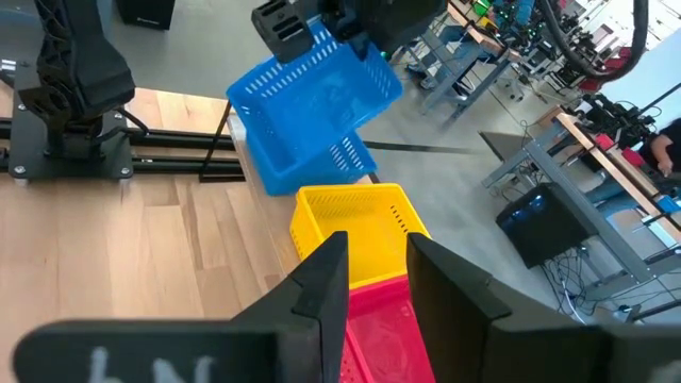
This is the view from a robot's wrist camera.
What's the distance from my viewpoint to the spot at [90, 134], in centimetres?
42.5cm.
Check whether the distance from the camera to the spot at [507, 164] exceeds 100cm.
Yes.
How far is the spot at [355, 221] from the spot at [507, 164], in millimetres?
2826mm.
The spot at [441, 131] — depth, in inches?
127.0in.
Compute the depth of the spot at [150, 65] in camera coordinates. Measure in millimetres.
1898mm.
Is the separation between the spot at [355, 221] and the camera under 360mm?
No.
